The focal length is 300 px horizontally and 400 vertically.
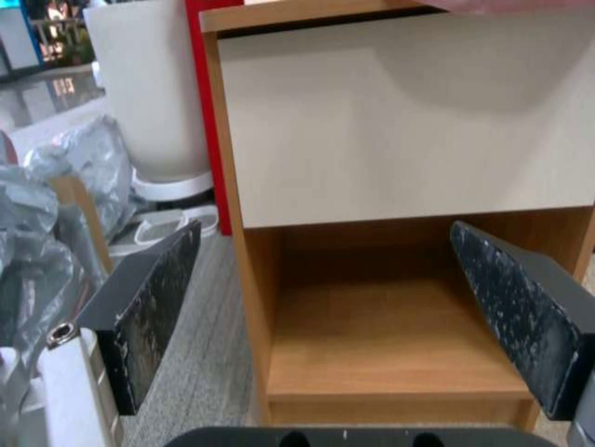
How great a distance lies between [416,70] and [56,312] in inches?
24.50

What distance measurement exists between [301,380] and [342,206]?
224 mm

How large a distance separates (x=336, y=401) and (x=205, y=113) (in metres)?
0.587

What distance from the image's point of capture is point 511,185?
298mm

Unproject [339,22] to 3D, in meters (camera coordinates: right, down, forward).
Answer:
(0.037, -0.129, 0.261)

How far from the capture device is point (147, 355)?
3.43 inches

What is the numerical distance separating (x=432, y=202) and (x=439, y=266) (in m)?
0.334

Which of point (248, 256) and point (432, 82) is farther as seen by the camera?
point (248, 256)

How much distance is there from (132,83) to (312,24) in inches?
29.43

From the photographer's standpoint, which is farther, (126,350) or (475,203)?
(475,203)

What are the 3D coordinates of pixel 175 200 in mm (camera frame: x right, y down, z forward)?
(-385, -53, 964)

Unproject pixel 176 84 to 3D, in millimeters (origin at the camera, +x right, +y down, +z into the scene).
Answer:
(-337, -290, 848)

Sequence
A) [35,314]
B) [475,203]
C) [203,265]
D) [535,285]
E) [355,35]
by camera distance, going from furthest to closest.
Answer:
[203,265]
[35,314]
[475,203]
[355,35]
[535,285]

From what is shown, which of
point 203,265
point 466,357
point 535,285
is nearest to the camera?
point 535,285

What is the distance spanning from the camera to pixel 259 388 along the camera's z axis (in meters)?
0.427

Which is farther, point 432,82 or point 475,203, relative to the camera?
point 475,203

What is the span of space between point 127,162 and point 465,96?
0.946 metres

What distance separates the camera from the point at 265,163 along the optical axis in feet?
0.996

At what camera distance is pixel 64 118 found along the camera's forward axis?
2.505 metres

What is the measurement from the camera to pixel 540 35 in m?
0.246

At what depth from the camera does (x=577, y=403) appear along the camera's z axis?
2.87 inches

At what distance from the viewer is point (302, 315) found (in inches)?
20.98

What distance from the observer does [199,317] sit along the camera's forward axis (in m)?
0.654
